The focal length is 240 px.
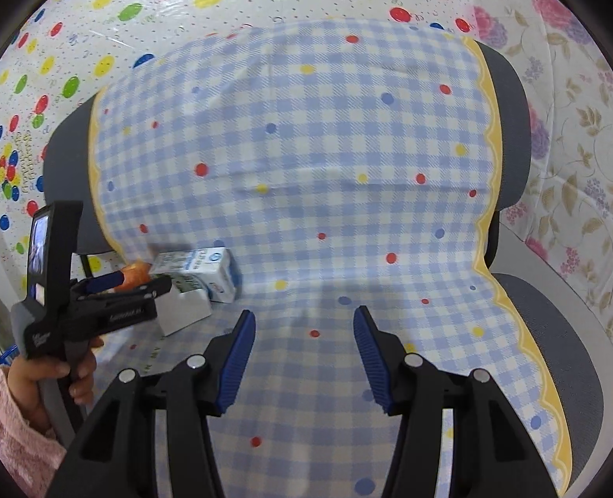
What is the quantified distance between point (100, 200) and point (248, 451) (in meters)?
0.368

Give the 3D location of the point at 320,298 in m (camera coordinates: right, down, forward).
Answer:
(0.017, 0.058, 0.283)

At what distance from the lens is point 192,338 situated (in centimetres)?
23.7

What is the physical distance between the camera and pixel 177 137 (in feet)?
0.737

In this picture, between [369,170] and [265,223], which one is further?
[265,223]

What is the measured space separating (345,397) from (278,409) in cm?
5.7

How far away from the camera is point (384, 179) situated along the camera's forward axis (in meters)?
0.254

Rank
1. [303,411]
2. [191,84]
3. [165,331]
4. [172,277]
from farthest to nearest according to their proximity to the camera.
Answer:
[172,277]
[165,331]
[191,84]
[303,411]

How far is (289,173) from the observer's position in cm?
25.2

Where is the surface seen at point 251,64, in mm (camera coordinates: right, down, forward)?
(-59, -203, 204)

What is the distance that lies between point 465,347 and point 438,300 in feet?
0.242

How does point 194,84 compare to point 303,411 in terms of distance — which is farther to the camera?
point 194,84

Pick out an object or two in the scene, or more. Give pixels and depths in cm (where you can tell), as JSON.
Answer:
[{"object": "pink sleeve", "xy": [17, 435]}, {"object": "tissue", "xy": [182, 310], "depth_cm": 25.2}, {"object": "carton", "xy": [209, 270], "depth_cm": 25.8}]

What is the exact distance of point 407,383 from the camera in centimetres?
6.4

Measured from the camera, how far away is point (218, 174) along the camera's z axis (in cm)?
24.7

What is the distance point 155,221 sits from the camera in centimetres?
27.0

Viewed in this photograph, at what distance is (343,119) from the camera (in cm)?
22.9

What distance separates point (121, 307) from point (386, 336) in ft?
0.582
